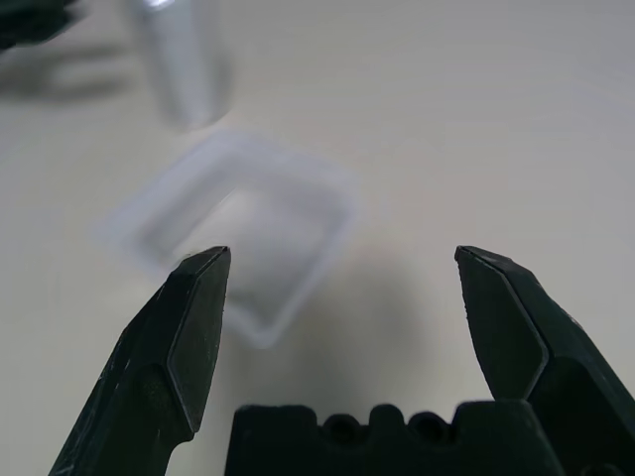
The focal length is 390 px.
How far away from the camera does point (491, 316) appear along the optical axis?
101mm

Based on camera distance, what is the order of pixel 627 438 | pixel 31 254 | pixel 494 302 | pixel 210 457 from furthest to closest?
pixel 31 254 > pixel 210 457 > pixel 494 302 > pixel 627 438

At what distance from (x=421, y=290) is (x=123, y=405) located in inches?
7.35

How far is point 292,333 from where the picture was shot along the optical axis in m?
0.212

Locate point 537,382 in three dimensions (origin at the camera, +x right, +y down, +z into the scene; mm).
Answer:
(47, 30, 79)

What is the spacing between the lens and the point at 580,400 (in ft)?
0.240

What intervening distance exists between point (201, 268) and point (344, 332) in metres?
0.124

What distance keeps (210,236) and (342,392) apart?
0.130m

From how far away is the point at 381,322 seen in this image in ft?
0.702

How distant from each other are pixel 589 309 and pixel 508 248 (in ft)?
0.177

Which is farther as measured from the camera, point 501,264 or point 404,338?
point 404,338

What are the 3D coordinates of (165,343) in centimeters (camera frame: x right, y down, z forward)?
(-3.0, 2.2, 8.0)

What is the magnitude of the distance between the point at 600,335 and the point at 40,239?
34.6cm

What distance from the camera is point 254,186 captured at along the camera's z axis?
287 millimetres

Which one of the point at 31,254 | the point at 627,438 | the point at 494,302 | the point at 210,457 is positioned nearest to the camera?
the point at 627,438

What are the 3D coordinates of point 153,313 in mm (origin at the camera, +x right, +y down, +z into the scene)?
(-35, 17, 88)

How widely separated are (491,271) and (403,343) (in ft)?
0.373

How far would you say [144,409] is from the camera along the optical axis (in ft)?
0.242

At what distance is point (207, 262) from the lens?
110mm

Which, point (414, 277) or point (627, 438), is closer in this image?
point (627, 438)

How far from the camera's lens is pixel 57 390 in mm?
193

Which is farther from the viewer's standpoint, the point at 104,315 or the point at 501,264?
the point at 104,315

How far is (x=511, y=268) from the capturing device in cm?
10.1
